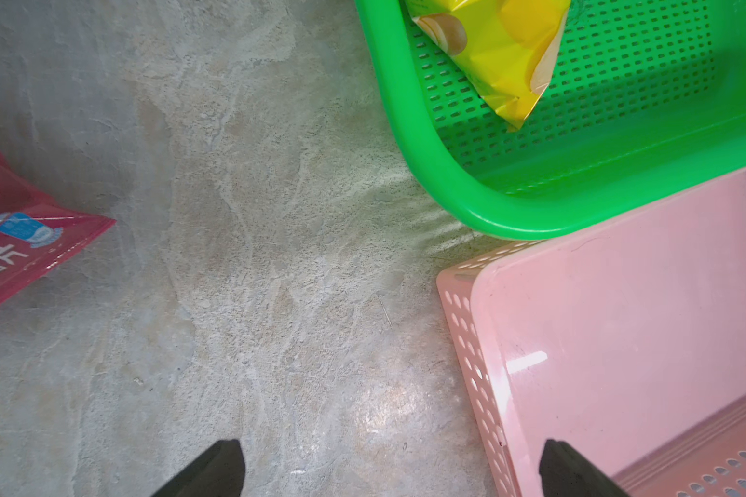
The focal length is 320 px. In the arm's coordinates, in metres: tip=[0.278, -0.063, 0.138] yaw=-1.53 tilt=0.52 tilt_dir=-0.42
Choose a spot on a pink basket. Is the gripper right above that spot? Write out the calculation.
Pink basket: at (657, 340)
Spot straight below the gripper: (349, 343)
Offset right in the image ≈ 0.263 m
Offset up in the image ≈ -0.013 m
Image right, in the arm's axes = (cos(yaw), sin(yaw)) = (cos(-1.53), sin(-1.53)) = (0.041, -0.999)
Image up, in the arm's axes = (-sin(yaw), cos(yaw)) = (0.999, 0.041)
Move = offset right · image right + offset up · image up = 0.263 · (0.041, -0.999) + (-0.013) · (0.999, 0.041) = (-0.002, -0.263) m
Target = tip + move = (0.278, -0.063) + (-0.002, -0.263) = (0.276, -0.326) m
Length of the move = √((-0.002)² + (-0.263)²) = 0.263 m
Lined up (within 0.02 m)? 0.263 ≥ 0.02, so no
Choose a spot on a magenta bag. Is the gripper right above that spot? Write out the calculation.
Magenta bag: at (11, 233)
Spot straight below the gripper: (349, 343)
Offset right in the image ≈ -0.142 m
Offset up in the image ≈ 0.064 m
Image right, in the arm's axes = (cos(yaw), sin(yaw)) = (cos(-1.53), sin(-1.53)) = (0.041, -0.999)
Image up, in the arm's axes = (-sin(yaw), cos(yaw)) = (0.999, 0.041)
Move = offset right · image right + offset up · image up = -0.142 · (0.041, -0.999) + 0.064 · (0.999, 0.041) = (0.058, 0.144) m
Target = tip + move = (0.278, -0.063) + (0.058, 0.144) = (0.336, 0.081) m
Length of the move = √(0.058² + 0.144²) = 0.155 m
Lined up (within 0.02 m)? 0.155 ≥ 0.02, so no
